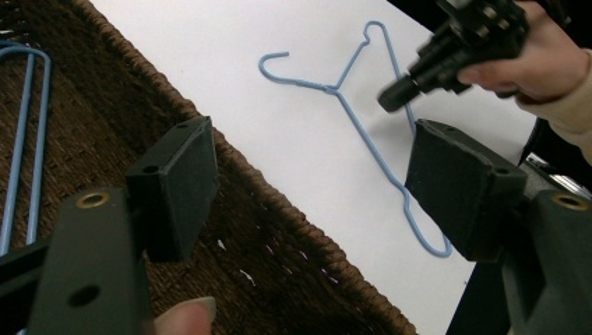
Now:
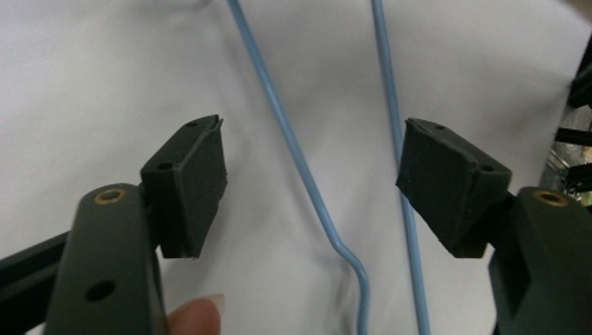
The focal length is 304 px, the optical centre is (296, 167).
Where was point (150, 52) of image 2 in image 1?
[329, 115]
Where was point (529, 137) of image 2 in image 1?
hidden
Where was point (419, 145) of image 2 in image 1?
on the gripper
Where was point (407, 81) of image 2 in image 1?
hidden
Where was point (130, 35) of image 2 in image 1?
[322, 109]
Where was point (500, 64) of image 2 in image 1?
[480, 137]
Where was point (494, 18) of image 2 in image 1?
[475, 117]
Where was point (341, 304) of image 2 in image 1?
[409, 215]
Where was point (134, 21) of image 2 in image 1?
[323, 105]
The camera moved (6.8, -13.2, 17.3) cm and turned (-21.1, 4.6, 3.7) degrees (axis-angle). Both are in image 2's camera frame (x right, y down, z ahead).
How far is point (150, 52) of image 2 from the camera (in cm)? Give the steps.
Same point in image 1: (329, 115)
Lens distortion: small
Without the rotation = (329, 115) rotated by (21.1, -4.6, -3.7) degrees = (299, -15)
Shift in x = 299 - 150 = 149 px
Pixels from centre = 299 - 296 = 3 px
Depth = (focal length · move right - pixels from centre · move ahead) / shift = (304 · 6.8 - 3 · 17.3) / 149 = (2067.2 - 51.9) / 149 = 2015.3 / 149 = 13.5 cm
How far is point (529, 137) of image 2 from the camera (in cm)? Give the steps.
Same point in image 1: hidden, so can't triangulate
Depth ≈ 20.0 cm
